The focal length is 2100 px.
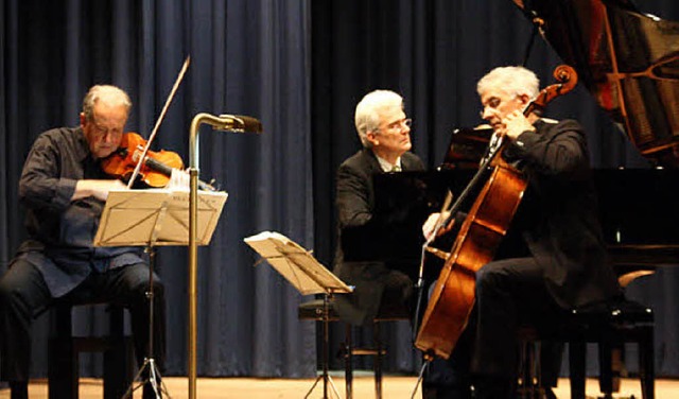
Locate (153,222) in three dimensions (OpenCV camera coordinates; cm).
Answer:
(-72, 9, 811)

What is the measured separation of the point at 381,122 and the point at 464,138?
2.97 feet

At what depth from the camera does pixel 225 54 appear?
12.5m

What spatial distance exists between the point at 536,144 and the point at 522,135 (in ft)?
0.30

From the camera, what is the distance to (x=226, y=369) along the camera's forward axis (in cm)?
1237

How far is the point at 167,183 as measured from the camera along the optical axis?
9000 mm

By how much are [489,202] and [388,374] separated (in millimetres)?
5504

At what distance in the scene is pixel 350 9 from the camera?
12781 mm

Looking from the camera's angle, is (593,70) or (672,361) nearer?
(593,70)

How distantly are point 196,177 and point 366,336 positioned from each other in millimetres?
6768

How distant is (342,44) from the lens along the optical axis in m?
12.8

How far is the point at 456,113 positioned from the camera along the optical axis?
12.4m

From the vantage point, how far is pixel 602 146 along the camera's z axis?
12117 millimetres

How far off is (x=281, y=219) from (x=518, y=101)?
15.3 ft

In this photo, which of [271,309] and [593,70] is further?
[271,309]

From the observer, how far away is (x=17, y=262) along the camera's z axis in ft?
29.6

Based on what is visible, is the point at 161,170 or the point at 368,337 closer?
the point at 161,170

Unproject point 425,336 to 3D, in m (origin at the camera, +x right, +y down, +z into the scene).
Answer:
(0.30, 0.47, 7.24)

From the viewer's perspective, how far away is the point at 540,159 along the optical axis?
23.3 ft

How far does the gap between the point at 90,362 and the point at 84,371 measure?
0.24 ft

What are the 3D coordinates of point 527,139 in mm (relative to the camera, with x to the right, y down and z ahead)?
(643, -205, 7176)
